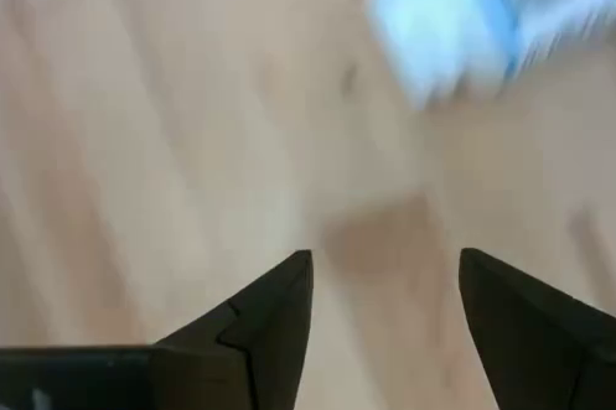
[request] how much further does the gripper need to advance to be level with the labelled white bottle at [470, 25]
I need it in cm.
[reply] About 5.9cm
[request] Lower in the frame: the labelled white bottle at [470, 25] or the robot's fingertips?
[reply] The robot's fingertips
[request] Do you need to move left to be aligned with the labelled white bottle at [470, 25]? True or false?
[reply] False
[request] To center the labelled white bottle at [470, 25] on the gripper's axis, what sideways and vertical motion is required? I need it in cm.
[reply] Right 3.3cm, up 6.5cm
